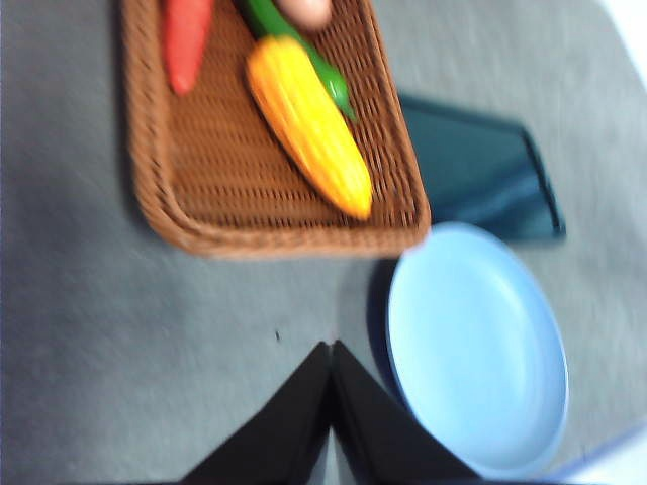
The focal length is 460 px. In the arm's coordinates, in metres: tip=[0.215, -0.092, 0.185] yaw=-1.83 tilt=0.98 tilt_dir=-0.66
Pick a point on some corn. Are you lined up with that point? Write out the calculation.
Corn: pixel (308, 123)
Going straight down, the gripper lands at: (177, 431)
Error right in the image ≈ 0.043 m
Error up in the image ≈ 0.192 m
Image right, in the arm's axes = (cos(yaw), sin(yaw)) = (cos(-1.83), sin(-1.83)) = (-0.256, -0.967)
Image up, in the arm's axes = (-sin(yaw), cos(yaw)) = (0.967, -0.256)
Move = error right * image right + error up * image up = 0.043 * (-0.256, -0.967) + 0.192 * (0.967, -0.256) = (0.175, -0.091) m
New position = tip + move = (0.215, -0.092) + (0.175, -0.091) = (0.390, -0.183) m
Length of the move = sqrt(0.175^2 + (-0.091)^2) = 0.197 m
Lined up (within 0.02 m)? 0.197 >= 0.02, so no
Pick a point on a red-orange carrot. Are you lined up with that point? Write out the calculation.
Red-orange carrot: pixel (187, 41)
Going straight down, the gripper lands at: (177, 431)
Error right in the image ≈ -0.043 m, after correcting for the viewing angle (in raw pixels, the point is right of the landing spot)
Error up in the image ≈ 0.235 m
Image right, in the arm's axes = (cos(yaw), sin(yaw)) = (cos(-1.83), sin(-1.83)) = (-0.256, -0.967)
Image up, in the arm's axes = (-sin(yaw), cos(yaw)) = (0.967, -0.256)
Move = error right * image right + error up * image up = -0.043 * (-0.256, -0.967) + 0.235 * (0.967, -0.256) = (0.238, -0.019) m
New position = tip + move = (0.215, -0.092) + (0.238, -0.019) = (0.453, -0.111) m
Length of the move = sqrt(0.238^2 + (-0.019)^2) = 0.239 m
Lined up (within 0.02 m)? 0.239 >= 0.02, so no
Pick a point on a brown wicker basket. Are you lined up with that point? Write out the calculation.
Brown wicker basket: pixel (163, 193)
Going straight down, the gripper lands at: (177, 431)
Error right in the image ≈ -0.041 m
Error up in the image ≈ 0.100 m
Image right, in the arm's axes = (cos(yaw), sin(yaw)) = (cos(-1.83), sin(-1.83)) = (-0.256, -0.967)
Image up, in the arm's axes = (-sin(yaw), cos(yaw)) = (0.967, -0.256)
Move = error right * image right + error up * image up = -0.041 * (-0.256, -0.967) + 0.100 * (0.967, -0.256) = (0.107, 0.014) m
New position = tip + move = (0.215, -0.092) + (0.107, 0.014) = (0.322, -0.078) m
Length of the move = sqrt(0.107^2 + 0.014^2) = 0.108 m
Lined up (within 0.02 m)? 0.108 >= 0.02, so no
